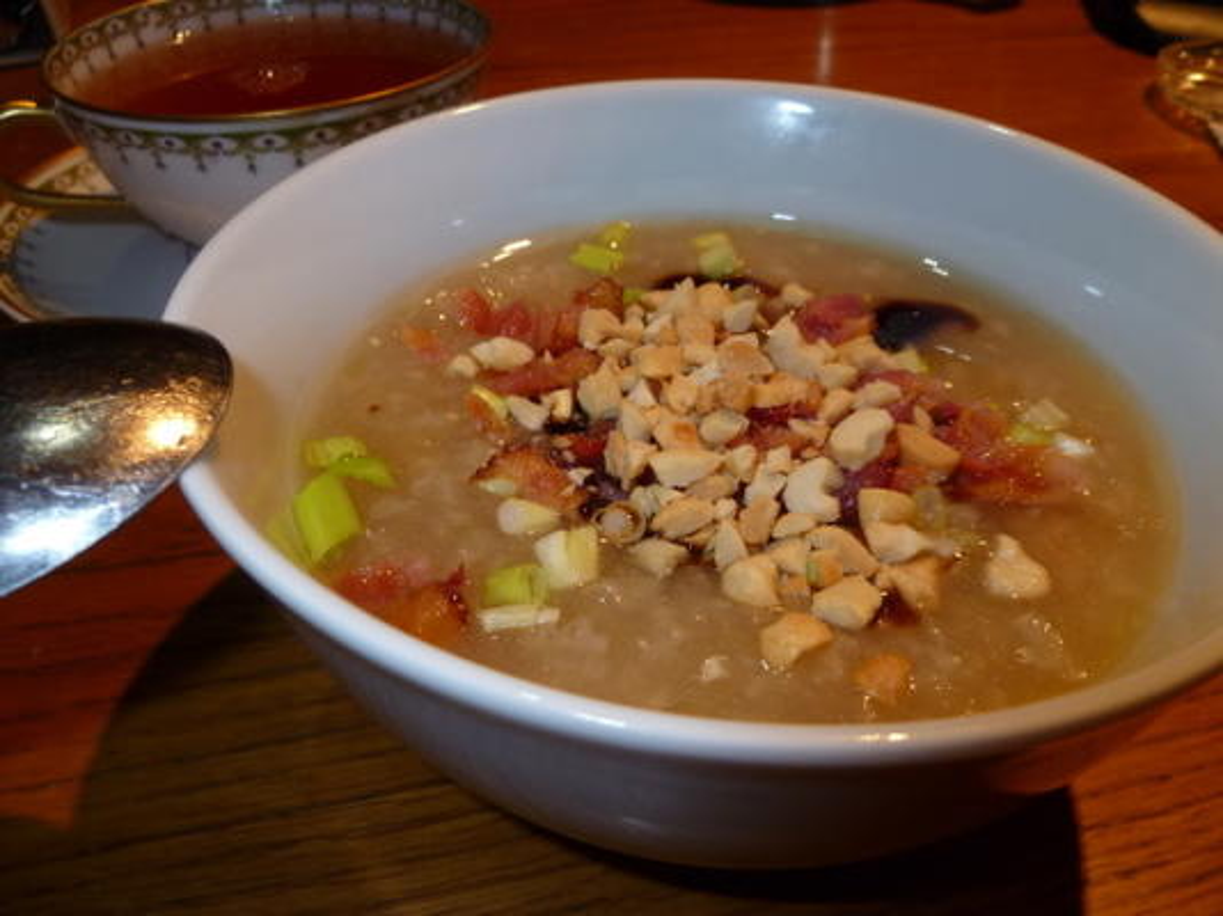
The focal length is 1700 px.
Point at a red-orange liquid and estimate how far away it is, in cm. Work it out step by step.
Location: (271, 69)
Edge pixels: (79, 92), (459, 46)
Size in pixels = √((459 − 79)² + (92 − 46)²) = 383 px
True size ≈ 7.4 cm
Distance from the camera = focal length × true size ÷ size in pixels = 1700 × 7.4 ÷ 383 = 32.8 cm
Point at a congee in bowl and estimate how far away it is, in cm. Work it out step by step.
Location: (740, 482)
Edge pixels: (308, 433), (1173, 523)
Size in pixels = √((1173 − 308)² + (523 − 433)²) = 870 px
True size ≈ 12.0 cm
Distance from the camera = focal length × true size ÷ size in pixels = 1700 × 12.0 ÷ 870 = 23.4 cm
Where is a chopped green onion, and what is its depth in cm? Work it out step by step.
Location: (326, 516)
Edge pixels: (321, 562), (326, 472)
Size in pixels = √((326 − 321)² + (562 − 472)²) = 90 px
True size ≈ 1.2 cm
Distance from the camera = focal length × true size ÷ size in pixels = 1700 × 1.2 ÷ 90 = 22.7 cm
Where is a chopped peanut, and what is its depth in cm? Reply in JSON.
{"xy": [791, 640], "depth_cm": 21.0}
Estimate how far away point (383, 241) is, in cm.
26.6
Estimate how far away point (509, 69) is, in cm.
41.7
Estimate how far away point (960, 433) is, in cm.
24.2
